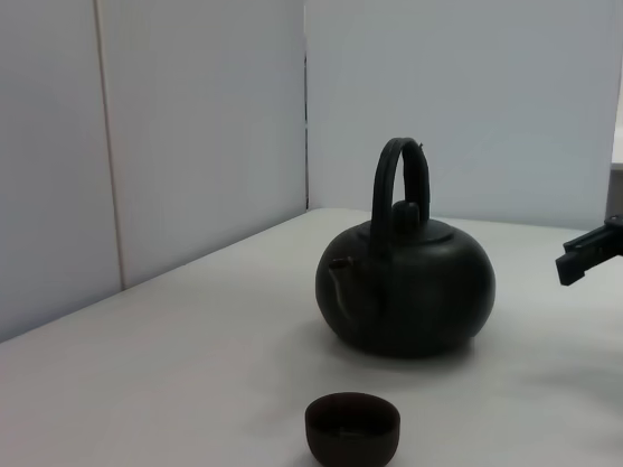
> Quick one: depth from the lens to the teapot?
about 18.5 inches
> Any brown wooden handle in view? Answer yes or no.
no
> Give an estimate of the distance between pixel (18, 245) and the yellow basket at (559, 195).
I can't find the yellow basket in this picture.
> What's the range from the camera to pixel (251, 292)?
about 25.7 inches
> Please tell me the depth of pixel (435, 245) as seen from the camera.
about 19.1 inches
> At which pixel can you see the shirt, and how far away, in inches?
I can't find the shirt in this picture.
